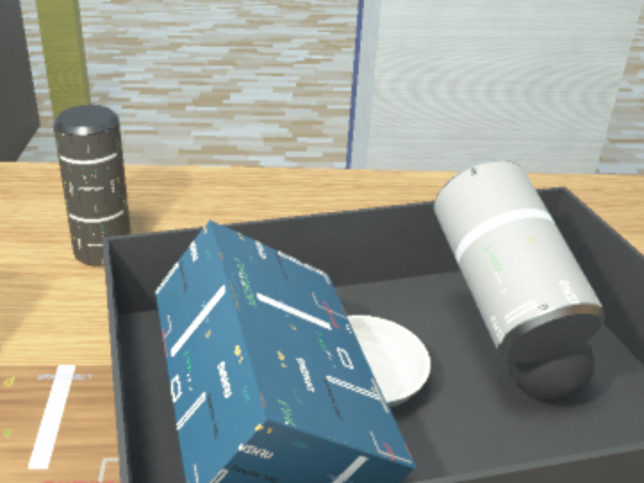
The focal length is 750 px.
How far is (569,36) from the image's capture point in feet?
5.053

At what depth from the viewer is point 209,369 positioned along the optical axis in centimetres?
40.6

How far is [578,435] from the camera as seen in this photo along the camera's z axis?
512 millimetres

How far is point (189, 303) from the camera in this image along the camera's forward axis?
0.453 metres

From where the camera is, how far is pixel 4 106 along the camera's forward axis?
98.30 inches

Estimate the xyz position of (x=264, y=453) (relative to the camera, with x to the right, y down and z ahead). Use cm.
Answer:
(-2.8, 10.3, 36.5)

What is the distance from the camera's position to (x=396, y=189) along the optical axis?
0.781m

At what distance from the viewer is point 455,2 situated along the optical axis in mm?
1491

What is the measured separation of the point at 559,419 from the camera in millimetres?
523

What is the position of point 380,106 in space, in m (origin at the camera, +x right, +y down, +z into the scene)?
(0.123, -0.288, 1.606)

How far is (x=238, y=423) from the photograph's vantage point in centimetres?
36.6
